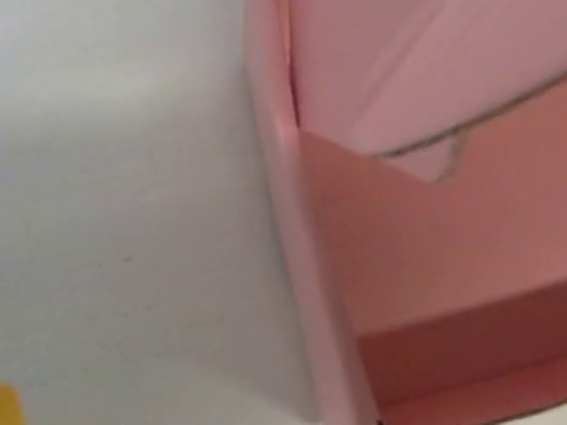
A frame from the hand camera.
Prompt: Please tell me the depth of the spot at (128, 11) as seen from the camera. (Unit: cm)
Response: About 19.1 cm from the camera.

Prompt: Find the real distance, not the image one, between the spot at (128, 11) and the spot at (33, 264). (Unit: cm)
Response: Around 7.0 cm.

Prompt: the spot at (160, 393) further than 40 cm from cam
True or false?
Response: false

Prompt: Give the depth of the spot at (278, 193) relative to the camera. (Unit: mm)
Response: Depth: 177 mm.

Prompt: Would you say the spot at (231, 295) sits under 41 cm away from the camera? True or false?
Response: true

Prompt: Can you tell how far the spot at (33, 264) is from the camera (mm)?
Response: I'd say 170 mm.

